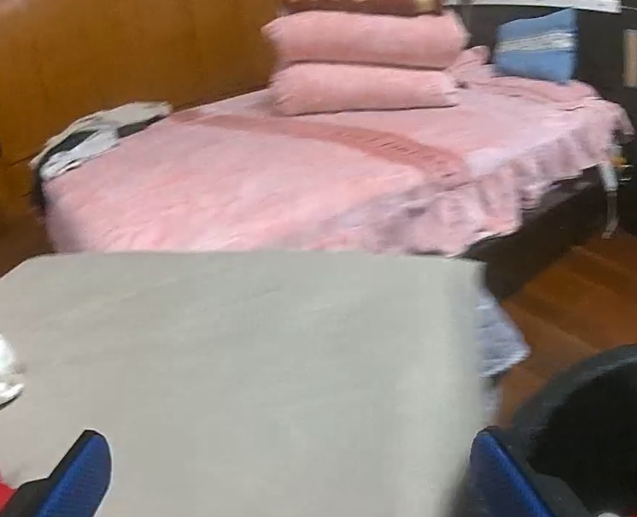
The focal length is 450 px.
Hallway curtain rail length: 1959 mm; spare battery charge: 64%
**Which is more close to camera, the spot at (460,125) or the spot at (278,90)?**
the spot at (460,125)

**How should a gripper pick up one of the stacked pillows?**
Squeeze it gently from the top one down.

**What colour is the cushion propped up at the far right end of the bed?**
The cushion is blue with a pale band across it.

**Which of the pink bed near (327,171) and the spot at (224,133) is the camera farther from?**
the spot at (224,133)

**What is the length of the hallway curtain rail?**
1959 mm

**What's the range from the camera to the spot at (475,118)? Roughly is fine.**
1.2 meters

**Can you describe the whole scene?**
A bed with a frilled cover stands against a wooden panel, with pillows stacked on it and some clothing at one corner. In front of it is a plain, light-coloured flat surface, with the gripper's two fingertips at the bottom of the view. A dark round container sits at the lower right, near a wooden floor.

